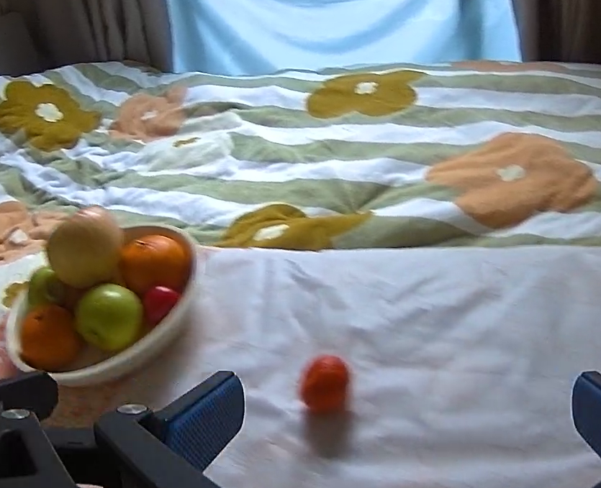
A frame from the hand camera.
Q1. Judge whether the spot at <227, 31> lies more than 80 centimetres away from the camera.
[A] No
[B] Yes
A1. [B] Yes

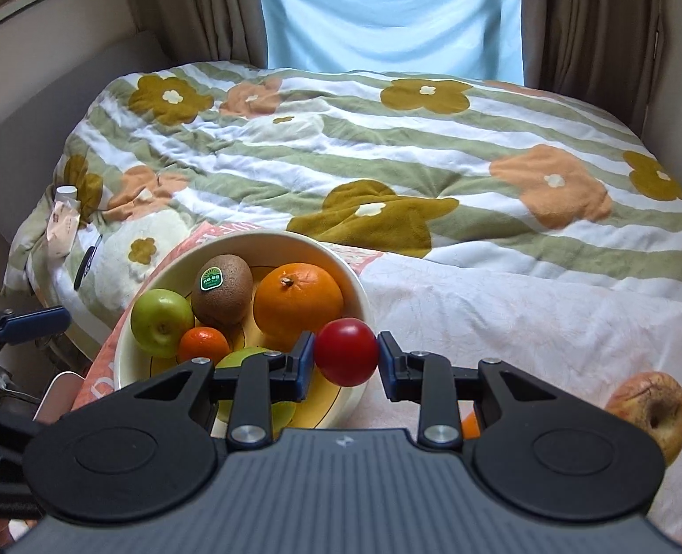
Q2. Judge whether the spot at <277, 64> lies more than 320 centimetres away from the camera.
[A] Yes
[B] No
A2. [B] No

